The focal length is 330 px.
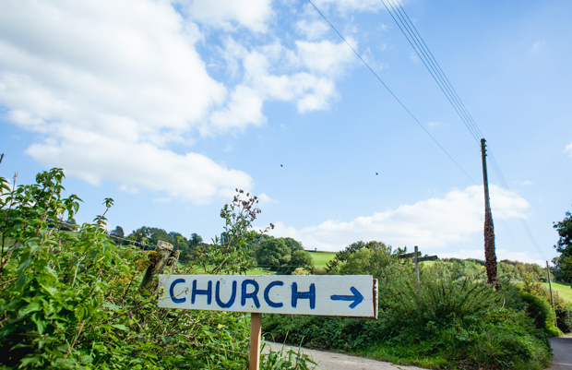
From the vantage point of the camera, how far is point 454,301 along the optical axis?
26.3ft

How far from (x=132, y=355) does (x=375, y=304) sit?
1.88 metres

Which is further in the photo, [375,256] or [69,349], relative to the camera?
[375,256]

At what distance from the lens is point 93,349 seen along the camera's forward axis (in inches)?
84.0

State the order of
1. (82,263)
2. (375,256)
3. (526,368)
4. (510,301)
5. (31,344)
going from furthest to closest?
(375,256) → (510,301) → (526,368) → (82,263) → (31,344)

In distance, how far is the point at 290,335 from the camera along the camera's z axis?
10188 millimetres

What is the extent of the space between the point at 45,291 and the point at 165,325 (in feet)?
4.70

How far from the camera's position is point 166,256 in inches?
136

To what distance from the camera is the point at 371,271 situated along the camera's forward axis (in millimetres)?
12828

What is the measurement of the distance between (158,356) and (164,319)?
430 mm

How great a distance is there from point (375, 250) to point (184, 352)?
47.1 feet

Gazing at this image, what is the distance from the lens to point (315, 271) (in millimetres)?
25359

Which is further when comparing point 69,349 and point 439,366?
point 439,366

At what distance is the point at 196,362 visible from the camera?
2646 mm

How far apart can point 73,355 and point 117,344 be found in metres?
0.46

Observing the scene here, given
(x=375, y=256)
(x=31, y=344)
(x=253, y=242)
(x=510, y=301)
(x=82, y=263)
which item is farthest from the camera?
(x=375, y=256)

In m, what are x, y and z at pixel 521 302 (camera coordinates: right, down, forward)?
(12.76, 6.34, 17.81)

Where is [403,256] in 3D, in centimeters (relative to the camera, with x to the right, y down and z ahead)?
(527, 318, 1474)

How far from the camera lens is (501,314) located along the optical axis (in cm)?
870

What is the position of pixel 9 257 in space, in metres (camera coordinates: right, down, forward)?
(-1.72, 0.45, 2.05)

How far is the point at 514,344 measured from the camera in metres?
7.07

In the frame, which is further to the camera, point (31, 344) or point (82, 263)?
point (82, 263)

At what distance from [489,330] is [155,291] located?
25.4ft
